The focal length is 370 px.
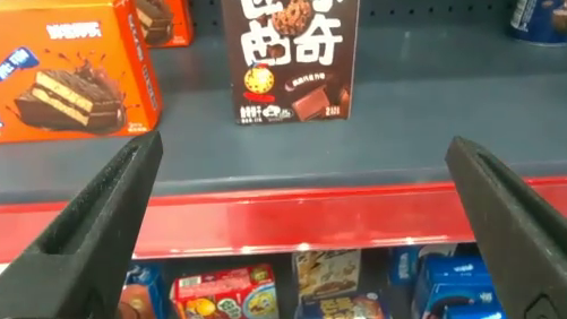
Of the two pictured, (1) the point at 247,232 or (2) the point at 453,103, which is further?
(2) the point at 453,103

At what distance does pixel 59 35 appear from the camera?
0.776ft

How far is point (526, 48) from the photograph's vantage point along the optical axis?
41.4 centimetres

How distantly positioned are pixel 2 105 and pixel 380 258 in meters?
0.594

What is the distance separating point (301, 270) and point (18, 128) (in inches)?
16.85

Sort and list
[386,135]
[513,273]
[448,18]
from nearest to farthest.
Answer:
1. [513,273]
2. [386,135]
3. [448,18]

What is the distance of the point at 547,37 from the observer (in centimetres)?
40.8

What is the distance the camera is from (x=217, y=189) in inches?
9.40

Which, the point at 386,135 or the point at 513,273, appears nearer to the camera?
the point at 513,273

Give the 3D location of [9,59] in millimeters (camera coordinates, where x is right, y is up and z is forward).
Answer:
(-187, 68, 246)

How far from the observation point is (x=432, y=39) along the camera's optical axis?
1.436ft

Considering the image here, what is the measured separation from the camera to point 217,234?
241mm

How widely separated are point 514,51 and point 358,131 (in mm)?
252

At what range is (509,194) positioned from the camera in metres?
0.096

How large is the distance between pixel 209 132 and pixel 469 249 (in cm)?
47.8

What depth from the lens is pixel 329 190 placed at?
0.772ft

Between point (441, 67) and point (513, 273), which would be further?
point (441, 67)

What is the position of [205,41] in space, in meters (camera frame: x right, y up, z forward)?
(-0.095, 0.144, 0.450)

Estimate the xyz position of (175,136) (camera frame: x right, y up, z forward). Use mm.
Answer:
(-83, 18, 284)

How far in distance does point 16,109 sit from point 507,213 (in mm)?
317

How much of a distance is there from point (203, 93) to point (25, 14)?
0.146 m

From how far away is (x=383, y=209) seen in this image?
0.784 feet

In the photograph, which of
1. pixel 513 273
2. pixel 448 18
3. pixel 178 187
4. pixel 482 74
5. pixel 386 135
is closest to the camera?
pixel 513 273
